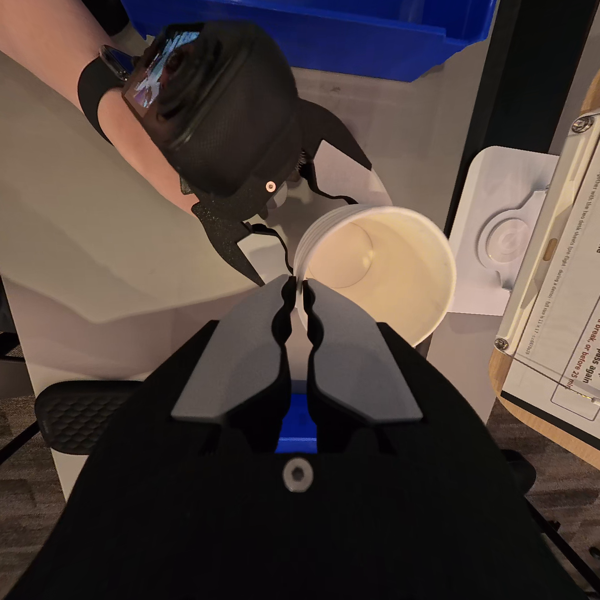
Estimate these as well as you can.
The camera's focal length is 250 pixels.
Is it the point at column 514, row 200 or the point at column 108, row 90 that's farther from the camera?
the point at column 514, row 200
Is it the point at column 389, row 80 or the point at column 536, row 472 that's farther from the camera?
the point at column 536, row 472
Is it the point at column 152, row 221 or the point at column 407, row 412 that's farther from the camera?
the point at column 152, row 221
Is the point at column 329, row 203 in excess of 5.6 in from the lens? Yes or no?
yes
